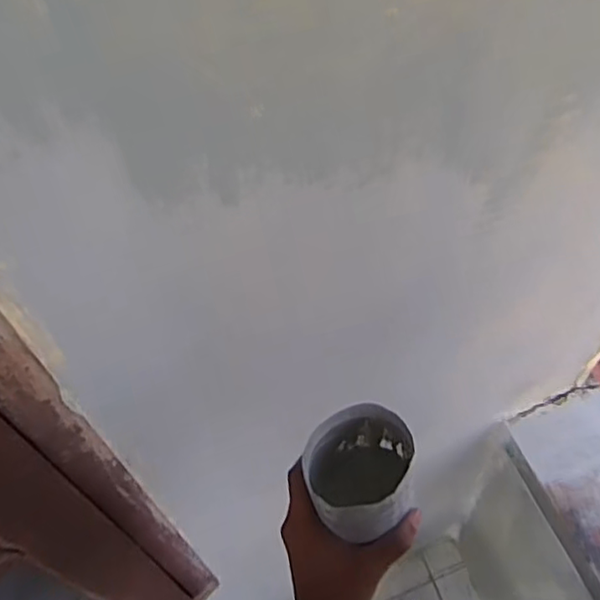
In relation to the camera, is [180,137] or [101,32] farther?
[180,137]

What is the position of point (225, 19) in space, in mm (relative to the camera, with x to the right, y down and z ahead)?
(-42, -156, 335)

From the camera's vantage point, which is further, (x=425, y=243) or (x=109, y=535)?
(x=425, y=243)

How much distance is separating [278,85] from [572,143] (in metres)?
0.321

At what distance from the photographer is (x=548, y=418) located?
1.173m

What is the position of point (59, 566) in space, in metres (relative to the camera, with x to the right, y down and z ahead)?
(-0.242, 0.267, 0.655)

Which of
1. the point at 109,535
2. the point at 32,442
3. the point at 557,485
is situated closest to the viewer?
the point at 32,442

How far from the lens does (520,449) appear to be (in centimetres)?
114.8

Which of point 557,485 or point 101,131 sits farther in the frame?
point 557,485

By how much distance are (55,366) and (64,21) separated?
262mm

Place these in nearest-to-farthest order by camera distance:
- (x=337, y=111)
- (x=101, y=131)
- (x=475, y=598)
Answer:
(x=101, y=131)
(x=337, y=111)
(x=475, y=598)

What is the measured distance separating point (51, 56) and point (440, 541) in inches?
77.13

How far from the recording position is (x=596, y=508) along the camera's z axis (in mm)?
1097

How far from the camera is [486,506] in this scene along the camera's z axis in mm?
1602

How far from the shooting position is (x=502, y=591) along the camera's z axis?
1700 mm

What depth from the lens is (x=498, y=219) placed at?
0.611m

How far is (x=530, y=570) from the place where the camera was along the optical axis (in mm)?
1508

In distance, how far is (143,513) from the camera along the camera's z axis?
739mm

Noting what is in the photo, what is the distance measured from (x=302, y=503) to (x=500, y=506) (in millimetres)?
1130

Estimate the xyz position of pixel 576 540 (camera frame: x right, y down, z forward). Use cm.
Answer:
(48.5, 42.1, 107.8)

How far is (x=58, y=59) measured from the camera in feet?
1.063

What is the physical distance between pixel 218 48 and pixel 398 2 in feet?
0.389

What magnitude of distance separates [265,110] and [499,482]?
50.31 inches
